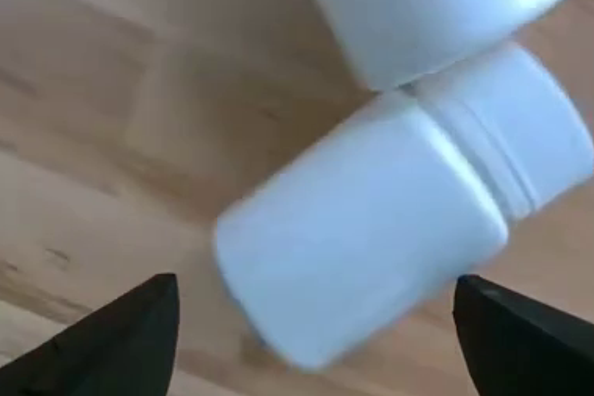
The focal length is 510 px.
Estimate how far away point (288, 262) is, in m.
0.097
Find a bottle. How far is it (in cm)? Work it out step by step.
Location: (383, 213)
Edge pixels: (246, 311), (560, 87)
Apparent span = sqrt((560 - 246)**2 + (311 - 87)**2) = 386 px
Actual span ~ 7.2 cm
Distance = focal length * actual span / apparent span = 510 * 7.2 / 386 = 9.5 cm
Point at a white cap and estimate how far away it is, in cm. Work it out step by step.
Location: (497, 102)
Edge pixels: (468, 157), (559, 86)
Apparent span = sqrt((559 - 468)**2 + (157 - 86)**2) = 115 px
Actual span ~ 2.1 cm
Distance = focal length * actual span / apparent span = 510 * 2.1 / 115 = 9.3 cm
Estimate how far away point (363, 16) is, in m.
0.085
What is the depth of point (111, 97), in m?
0.128
